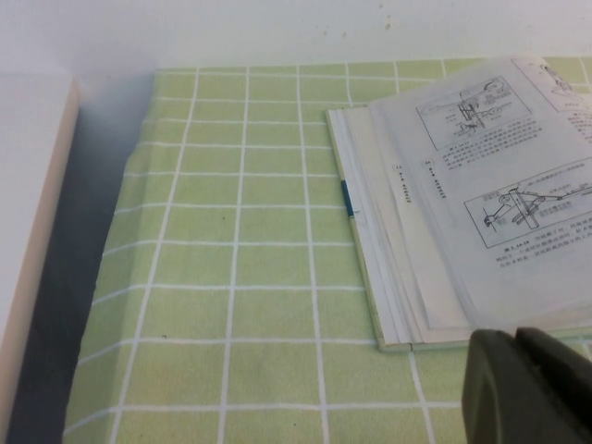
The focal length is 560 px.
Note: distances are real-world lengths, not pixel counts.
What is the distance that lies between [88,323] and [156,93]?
28.1 centimetres

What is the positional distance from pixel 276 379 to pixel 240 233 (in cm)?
12.0

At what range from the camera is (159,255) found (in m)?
0.365

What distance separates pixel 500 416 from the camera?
80mm

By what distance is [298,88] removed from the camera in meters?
0.552

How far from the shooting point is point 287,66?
1.922 ft

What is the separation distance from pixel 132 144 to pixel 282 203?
0.290 m

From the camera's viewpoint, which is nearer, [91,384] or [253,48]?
[91,384]

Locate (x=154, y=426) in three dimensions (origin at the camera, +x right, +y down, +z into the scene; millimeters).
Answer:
(-67, 96, 274)

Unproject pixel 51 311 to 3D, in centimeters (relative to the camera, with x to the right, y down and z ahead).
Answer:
(-32.1, 10.9, 75.0)

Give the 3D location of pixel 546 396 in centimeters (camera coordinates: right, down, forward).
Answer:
(3.8, 2.5, 8.4)

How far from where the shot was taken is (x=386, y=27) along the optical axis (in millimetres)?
570

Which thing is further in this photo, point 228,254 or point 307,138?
point 307,138

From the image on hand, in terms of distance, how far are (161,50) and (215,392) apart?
38.8 cm

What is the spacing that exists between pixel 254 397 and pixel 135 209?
0.587 ft

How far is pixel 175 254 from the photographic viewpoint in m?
0.366

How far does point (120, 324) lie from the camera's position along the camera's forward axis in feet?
1.056

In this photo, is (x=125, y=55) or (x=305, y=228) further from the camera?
(x=125, y=55)

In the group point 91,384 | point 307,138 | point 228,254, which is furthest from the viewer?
point 307,138

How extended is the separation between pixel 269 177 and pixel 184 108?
0.132m

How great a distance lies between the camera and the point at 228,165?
0.447 metres

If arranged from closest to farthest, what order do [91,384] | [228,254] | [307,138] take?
[91,384] → [228,254] → [307,138]

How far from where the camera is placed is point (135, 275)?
0.351 m
